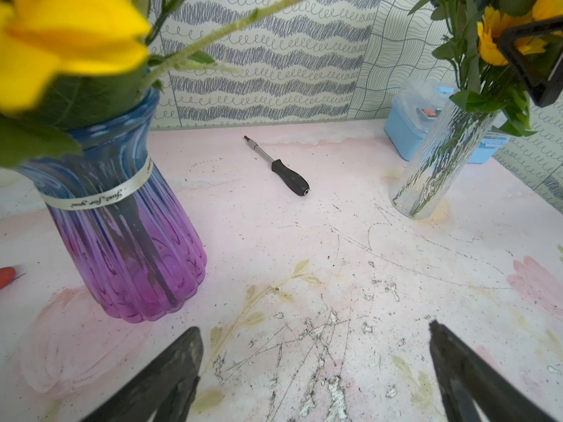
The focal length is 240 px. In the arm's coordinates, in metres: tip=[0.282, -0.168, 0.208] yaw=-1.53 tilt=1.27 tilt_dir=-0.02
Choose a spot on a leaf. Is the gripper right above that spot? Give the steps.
Leaf: pixel (256, 317)
Spot straight below the gripper: (281, 412)
Offset right in the image: about -0.038 m
Offset up in the image: about 0.080 m
Image right, in the arm's axes = (cos(yaw), sin(yaw)) = (cos(-1.53), sin(-1.53)) = (0.041, -0.999)
Image up, in the arm's axes = (-sin(yaw), cos(yaw)) = (0.999, 0.041)
Move = offset right * image right + offset up * image up = -0.038 * (0.041, -0.999) + 0.080 * (0.999, 0.041) = (0.078, 0.041) m
Target = tip + move = (0.282, -0.168) + (0.078, 0.041) = (0.360, -0.127) m
Length of the move = sqrt(0.078^2 + 0.041^2) = 0.088 m
Lined up (within 0.02 m)? 0.088 >= 0.02, so no
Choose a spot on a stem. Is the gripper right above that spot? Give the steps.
Stem: pixel (165, 65)
Spot straight below the gripper: (281, 412)
Offset right in the image: about -0.090 m
Offset up in the image: about 0.107 m
Image right, in the arm's axes = (cos(yaw), sin(yaw)) = (cos(-1.53), sin(-1.53)) = (0.041, -0.999)
Image up, in the arm's axes = (-sin(yaw), cos(yaw)) = (0.999, 0.041)
Move = offset right * image right + offset up * image up = -0.090 * (0.041, -0.999) + 0.107 * (0.999, 0.041) = (0.103, 0.094) m
Target = tip + move = (0.282, -0.168) + (0.103, 0.094) = (0.385, -0.074) m
Length of the move = sqrt(0.103^2 + 0.094^2) = 0.139 m
Lined up (within 0.02 m)? 0.139 >= 0.02, so no
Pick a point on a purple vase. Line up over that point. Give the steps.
Purple vase: pixel (132, 242)
Spot straight below the gripper: (281, 412)
Offset right in the image: about -0.133 m
Offset up in the image: about 0.080 m
Image right, in the arm's axes = (cos(yaw), sin(yaw)) = (cos(-1.53), sin(-1.53)) = (0.041, -0.999)
Image up, in the arm's axes = (-sin(yaw), cos(yaw)) = (0.999, 0.041)
Move = offset right * image right + offset up * image up = -0.133 * (0.041, -0.999) + 0.080 * (0.999, 0.041) = (0.074, 0.136) m
Target = tip + move = (0.282, -0.168) + (0.074, 0.136) = (0.356, -0.032) m
Length of the move = sqrt(0.074^2 + 0.136^2) = 0.155 m
Lined up before the move (within 0.02 m)? 0.155 >= 0.02, so no
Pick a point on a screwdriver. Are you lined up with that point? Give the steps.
Screwdriver: pixel (294, 180)
Spot straight below the gripper: (281, 412)
Offset right in the image: about -0.009 m (as if seen from straight overhead; perspective puts the point's pixel right of the landing spot)
Offset up in the image: about 0.288 m
Image right, in the arm's axes = (cos(yaw), sin(yaw)) = (cos(-1.53), sin(-1.53)) = (0.041, -0.999)
Image up, in the arm's axes = (-sin(yaw), cos(yaw)) = (0.999, 0.041)
Move = offset right * image right + offset up * image up = -0.009 * (0.041, -0.999) + 0.288 * (0.999, 0.041) = (0.287, 0.021) m
Target = tip + move = (0.282, -0.168) + (0.287, 0.021) = (0.569, -0.147) m
Length of the move = sqrt(0.287^2 + 0.021^2) = 0.288 m
Lined up (within 0.02 m)? 0.288 >= 0.02, so no
